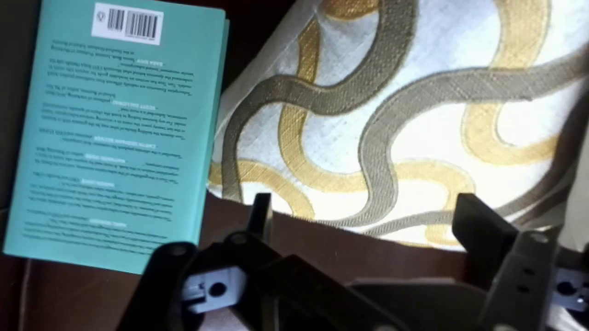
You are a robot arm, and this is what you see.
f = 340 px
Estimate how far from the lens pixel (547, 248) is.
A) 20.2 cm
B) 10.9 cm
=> B
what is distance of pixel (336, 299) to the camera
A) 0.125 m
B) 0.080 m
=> B
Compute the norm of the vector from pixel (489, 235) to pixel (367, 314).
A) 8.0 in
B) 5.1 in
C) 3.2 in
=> C
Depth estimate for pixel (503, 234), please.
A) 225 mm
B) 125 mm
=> B
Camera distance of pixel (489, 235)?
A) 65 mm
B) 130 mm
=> B
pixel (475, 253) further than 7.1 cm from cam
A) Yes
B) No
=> A
